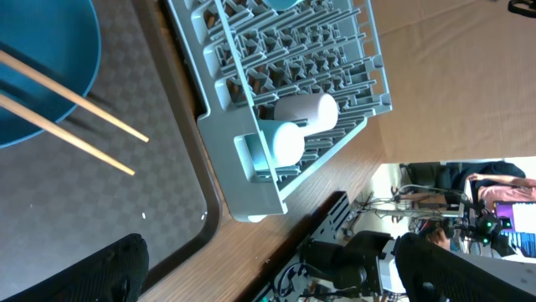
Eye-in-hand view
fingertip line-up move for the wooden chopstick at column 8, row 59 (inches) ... 8 to the left / 2 up
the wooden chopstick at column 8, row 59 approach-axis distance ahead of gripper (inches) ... 5
